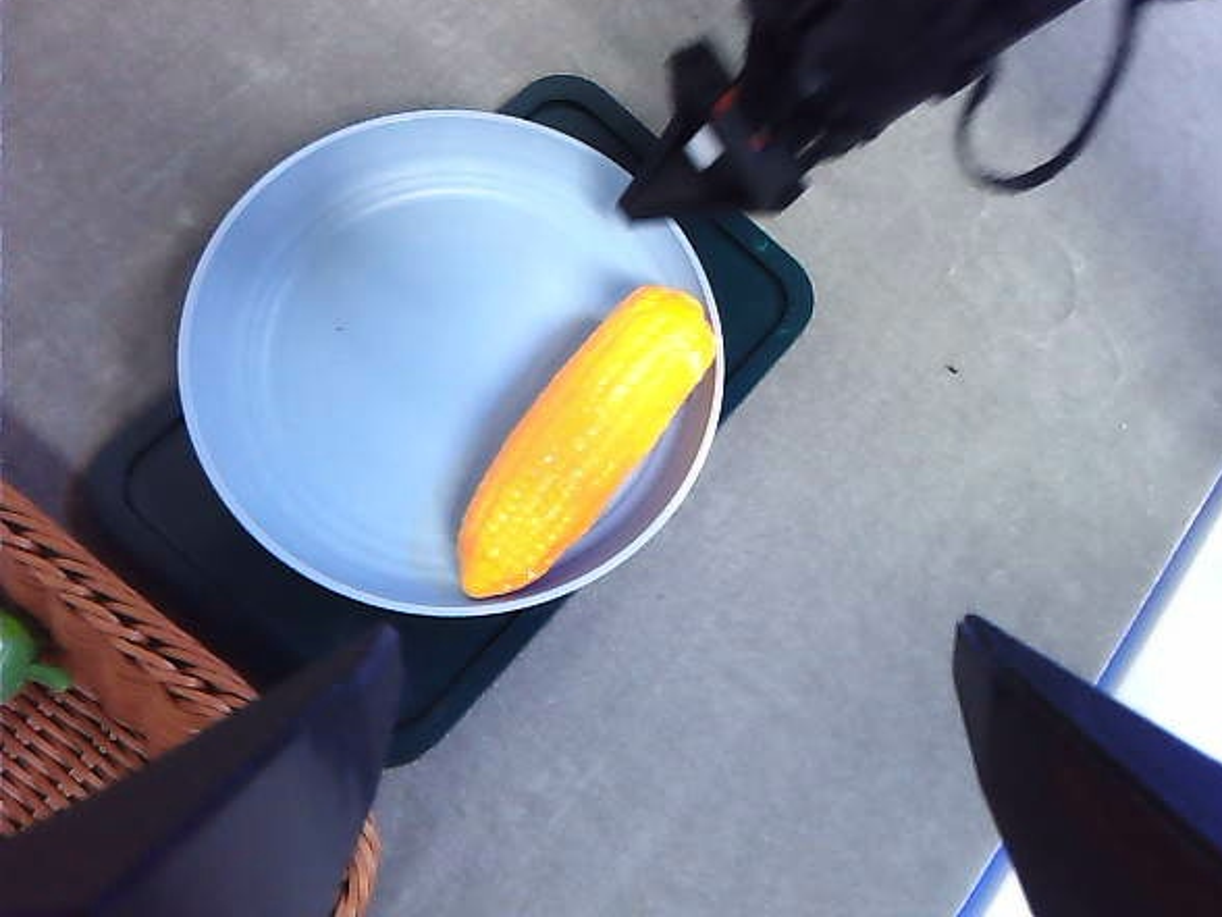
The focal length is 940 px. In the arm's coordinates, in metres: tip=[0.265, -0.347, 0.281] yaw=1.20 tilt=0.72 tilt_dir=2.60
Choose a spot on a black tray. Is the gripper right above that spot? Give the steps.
Black tray: pixel (271, 620)
Spot straight below the gripper: (588, 727)
Gap right in the picture: about -0.116 m
Gap up in the picture: about 0.037 m
Picture right, in the arm's axes = (cos(yaw), sin(yaw)) = (cos(1.20), sin(1.20)) = (0.362, 0.932)
Picture up, in the arm's axes = (-sin(yaw), cos(yaw)) = (-0.932, 0.362)
Move = gap right * picture right + gap up * picture up = -0.116 * (0.362, 0.932) + 0.037 * (-0.932, 0.362) = (-0.076, -0.095) m
New position = tip + move = (0.265, -0.347) + (-0.076, -0.095) = (0.189, -0.442) m
Distance to move = sqrt((-0.076)^2 + (-0.095)^2) = 0.122 m
Lined up (within 0.02 m)? 0.122 >= 0.02, so no
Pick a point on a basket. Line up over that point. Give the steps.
Basket: pixel (150, 687)
Spot straight below the gripper: (588, 727)
Gap right in the picture: about -0.138 m
Gap up in the picture: about 0.011 m
Picture right, in the arm's axes = (cos(yaw), sin(yaw)) = (cos(1.20), sin(1.20)) = (0.362, 0.932)
Picture up, in the arm's axes = (-sin(yaw), cos(yaw)) = (-0.932, 0.362)
Move = gap right * picture right + gap up * picture up = -0.138 * (0.362, 0.932) + 0.011 * (-0.932, 0.362) = (-0.060, -0.125) m
New position = tip + move = (0.265, -0.347) + (-0.060, -0.125) = (0.205, -0.472) m
Distance to move = sqrt((-0.060)^2 + (-0.125)^2) = 0.139 m
Lined up before moving (within 0.02 m)? 0.139 >= 0.02, so no
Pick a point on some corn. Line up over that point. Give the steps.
Corn: pixel (607, 406)
Spot straight below the gripper: (588, 727)
Gap right in the picture: about 0.001 m
Gap up in the picture: about 0.112 m
Picture right, in the arm's axes = (cos(yaw), sin(yaw)) = (cos(1.20), sin(1.20)) = (0.362, 0.932)
Picture up, in the arm's axes = (-sin(yaw), cos(yaw)) = (-0.932, 0.362)
Move = gap right * picture right + gap up * picture up = 0.001 * (0.362, 0.932) + 0.112 * (-0.932, 0.362) = (-0.104, 0.041) m
New position = tip + move = (0.265, -0.347) + (-0.104, 0.041) = (0.161, -0.306) m
Distance to move = sqrt((-0.104)^2 + 0.041^2) = 0.112 m
Lined up before moving (within 0.02 m)? 0.112 >= 0.02, so no
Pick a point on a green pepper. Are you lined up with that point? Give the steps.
Green pepper: pixel (21, 668)
Spot straight below the gripper: (588, 727)
Gap right in the picture: about -0.180 m
Gap up in the picture: about 0.017 m
Picture right, in the arm's axes = (cos(yaw), sin(yaw)) = (cos(1.20), sin(1.20)) = (0.362, 0.932)
Picture up, in the arm's axes = (-sin(yaw), cos(yaw)) = (-0.932, 0.362)
Move = gap right * picture right + gap up * picture up = -0.180 * (0.362, 0.932) + 0.017 * (-0.932, 0.362) = (-0.081, -0.162) m
New position = tip + move = (0.265, -0.347) + (-0.081, -0.162) = (0.184, -0.509) m
Distance to move = sqrt((-0.081)^2 + (-0.162)^2) = 0.181 m
Lined up (within 0.02 m)? 0.181 >= 0.02, so no
